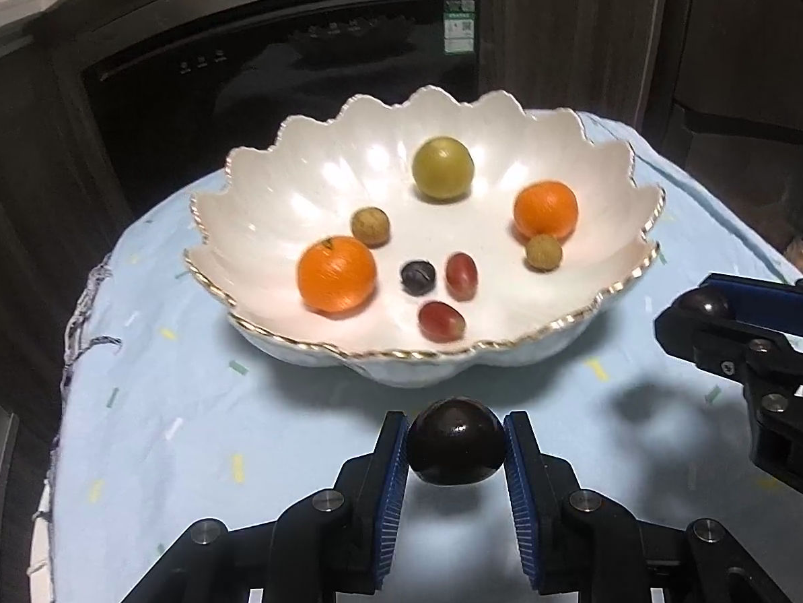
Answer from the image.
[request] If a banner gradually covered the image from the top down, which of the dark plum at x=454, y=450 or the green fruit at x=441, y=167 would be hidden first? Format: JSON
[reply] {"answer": "the green fruit"}
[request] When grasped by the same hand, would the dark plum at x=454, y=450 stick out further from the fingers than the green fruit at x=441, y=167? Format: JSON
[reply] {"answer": "no"}
